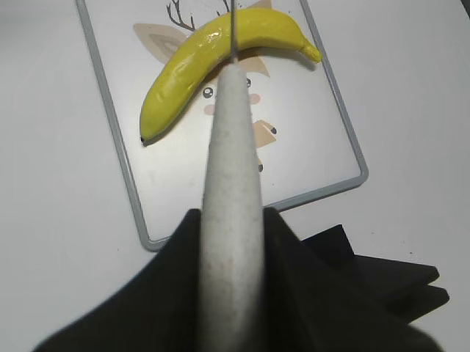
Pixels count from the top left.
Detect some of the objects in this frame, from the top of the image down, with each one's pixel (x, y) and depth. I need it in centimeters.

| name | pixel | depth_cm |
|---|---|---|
| yellow banana | [208, 46] | 31.3 |
| white tray | [309, 149] | 34.6 |

